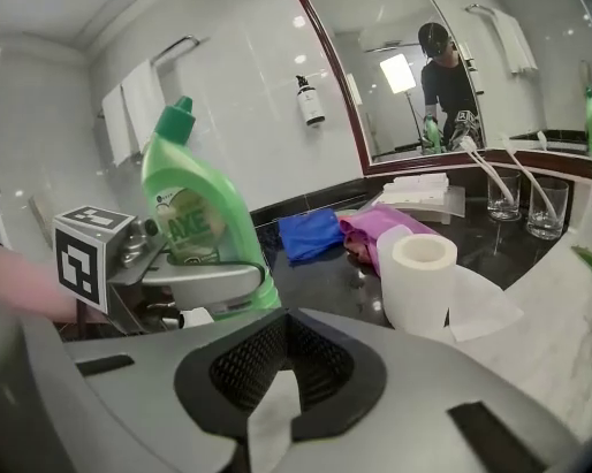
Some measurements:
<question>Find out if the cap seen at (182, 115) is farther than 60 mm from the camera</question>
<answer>Yes</answer>
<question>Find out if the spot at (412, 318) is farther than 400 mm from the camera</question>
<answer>No</answer>
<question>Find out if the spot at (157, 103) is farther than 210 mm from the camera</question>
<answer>Yes</answer>
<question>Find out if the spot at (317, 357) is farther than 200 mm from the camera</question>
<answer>No</answer>
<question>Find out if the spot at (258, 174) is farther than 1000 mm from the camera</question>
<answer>No</answer>
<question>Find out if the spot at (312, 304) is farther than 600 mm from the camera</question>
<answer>No</answer>
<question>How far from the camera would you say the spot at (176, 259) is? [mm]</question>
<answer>138 mm</answer>
